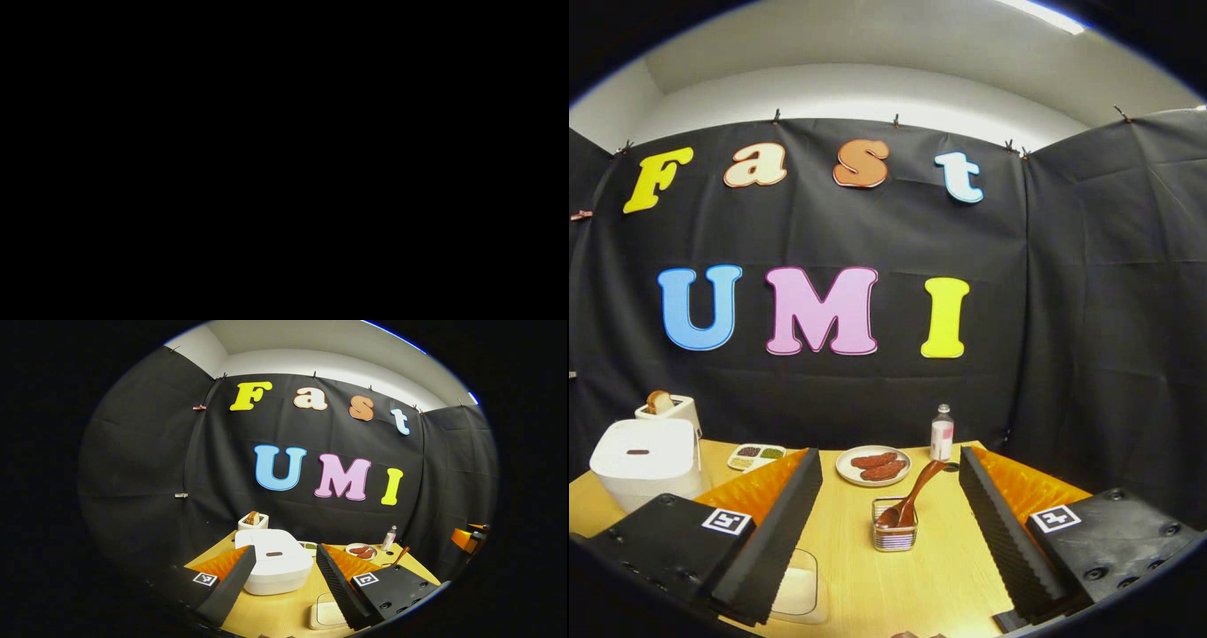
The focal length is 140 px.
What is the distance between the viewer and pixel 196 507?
84.9cm

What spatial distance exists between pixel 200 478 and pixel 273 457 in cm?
53.6

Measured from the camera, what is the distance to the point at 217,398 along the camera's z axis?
2.761 feet

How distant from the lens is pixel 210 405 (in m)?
0.841

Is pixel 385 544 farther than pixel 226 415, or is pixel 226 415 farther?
pixel 226 415

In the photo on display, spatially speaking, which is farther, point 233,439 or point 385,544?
point 233,439

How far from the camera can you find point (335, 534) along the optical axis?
799mm

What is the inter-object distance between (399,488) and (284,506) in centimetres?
80.4

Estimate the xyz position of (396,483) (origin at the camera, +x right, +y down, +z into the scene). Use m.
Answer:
(0.762, 0.012, 0.741)

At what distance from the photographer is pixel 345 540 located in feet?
2.589

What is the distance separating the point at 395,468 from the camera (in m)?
0.739

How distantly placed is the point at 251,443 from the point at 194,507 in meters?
0.645

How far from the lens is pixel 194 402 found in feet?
2.388

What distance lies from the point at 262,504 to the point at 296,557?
54.4cm

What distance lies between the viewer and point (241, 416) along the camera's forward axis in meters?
0.832

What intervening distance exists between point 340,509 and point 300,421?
66.2 centimetres

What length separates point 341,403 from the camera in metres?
0.768

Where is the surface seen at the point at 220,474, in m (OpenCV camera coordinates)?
(-0.414, -0.057, 0.845)

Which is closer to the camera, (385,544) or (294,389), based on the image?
(385,544)

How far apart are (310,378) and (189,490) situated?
51.35 inches

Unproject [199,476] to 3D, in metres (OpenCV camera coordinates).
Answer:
(-0.594, -0.044, 0.856)
